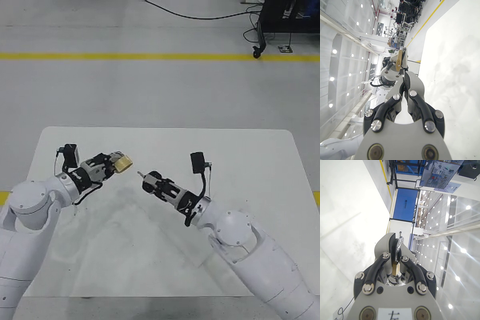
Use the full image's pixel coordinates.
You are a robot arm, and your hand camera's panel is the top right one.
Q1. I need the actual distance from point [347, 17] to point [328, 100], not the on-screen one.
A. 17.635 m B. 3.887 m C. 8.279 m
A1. B. 3.887 m

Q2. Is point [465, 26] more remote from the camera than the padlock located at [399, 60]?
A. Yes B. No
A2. A. Yes

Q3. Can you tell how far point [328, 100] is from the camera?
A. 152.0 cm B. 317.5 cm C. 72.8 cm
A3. B. 317.5 cm

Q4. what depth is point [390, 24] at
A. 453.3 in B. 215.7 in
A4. B. 215.7 in

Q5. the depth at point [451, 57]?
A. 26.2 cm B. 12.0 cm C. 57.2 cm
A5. A. 26.2 cm

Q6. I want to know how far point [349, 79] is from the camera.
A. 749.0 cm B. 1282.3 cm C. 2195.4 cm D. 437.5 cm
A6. D. 437.5 cm

